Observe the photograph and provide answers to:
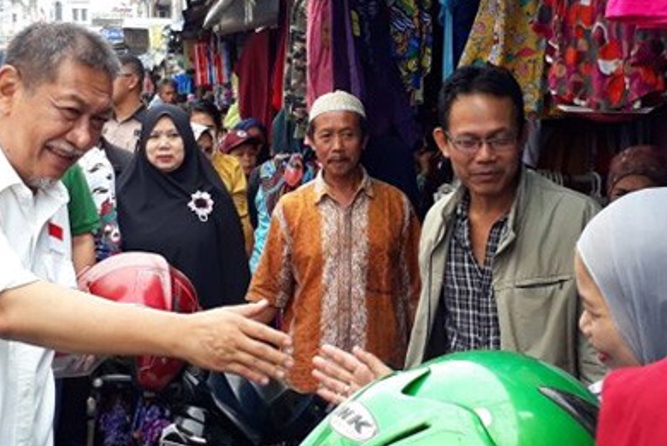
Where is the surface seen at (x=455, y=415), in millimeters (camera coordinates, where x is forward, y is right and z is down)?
(1649, 189, 299)

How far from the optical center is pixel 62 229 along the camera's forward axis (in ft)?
8.93

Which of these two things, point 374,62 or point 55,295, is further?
point 374,62

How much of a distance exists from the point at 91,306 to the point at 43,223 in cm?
50

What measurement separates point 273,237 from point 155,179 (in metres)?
1.05

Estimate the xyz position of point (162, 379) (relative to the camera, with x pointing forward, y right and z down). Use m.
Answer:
(3.53, -0.57, 0.52)

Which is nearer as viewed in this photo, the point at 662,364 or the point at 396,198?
the point at 662,364

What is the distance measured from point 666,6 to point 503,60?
6.09 ft

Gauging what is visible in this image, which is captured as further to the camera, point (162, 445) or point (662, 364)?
point (162, 445)

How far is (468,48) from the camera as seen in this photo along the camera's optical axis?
4462 millimetres

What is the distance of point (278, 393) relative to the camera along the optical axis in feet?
9.94

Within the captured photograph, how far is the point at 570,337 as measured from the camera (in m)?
3.14

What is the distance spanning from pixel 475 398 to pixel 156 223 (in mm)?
3783

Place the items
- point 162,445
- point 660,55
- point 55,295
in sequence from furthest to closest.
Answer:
point 660,55 > point 162,445 > point 55,295

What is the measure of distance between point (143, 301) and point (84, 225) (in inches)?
30.8

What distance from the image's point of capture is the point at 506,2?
434 cm

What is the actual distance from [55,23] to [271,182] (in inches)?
188

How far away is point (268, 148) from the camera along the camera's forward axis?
8978 millimetres

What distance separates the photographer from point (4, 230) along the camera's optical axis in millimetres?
2396

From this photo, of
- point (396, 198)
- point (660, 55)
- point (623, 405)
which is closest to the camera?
point (623, 405)

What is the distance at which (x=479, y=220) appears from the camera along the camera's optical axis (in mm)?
3415

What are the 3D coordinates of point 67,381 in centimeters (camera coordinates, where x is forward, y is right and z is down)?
(493, -123, 73)

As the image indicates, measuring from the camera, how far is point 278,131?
26.4 feet
